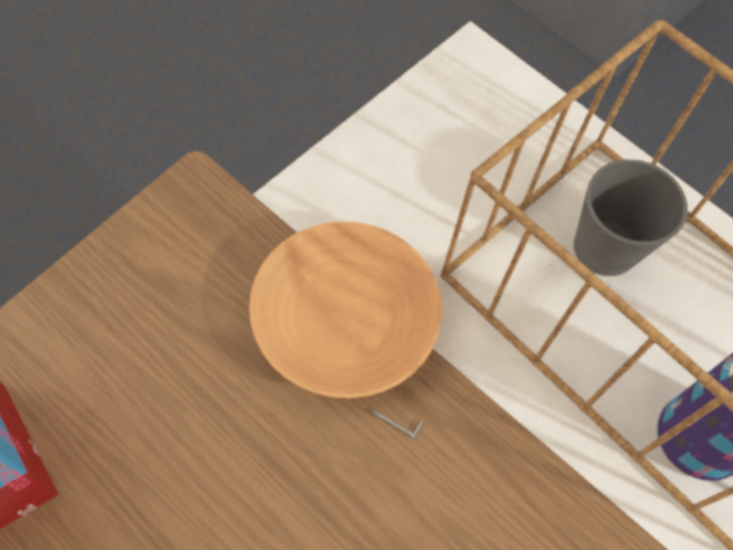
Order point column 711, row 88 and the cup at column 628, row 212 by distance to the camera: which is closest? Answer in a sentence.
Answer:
Pretty sure it's the cup at column 628, row 212.
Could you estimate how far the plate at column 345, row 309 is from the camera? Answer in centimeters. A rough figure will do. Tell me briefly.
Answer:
Roughly 67 centimeters.
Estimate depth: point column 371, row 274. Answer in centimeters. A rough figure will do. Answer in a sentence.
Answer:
It's 69 centimeters away.
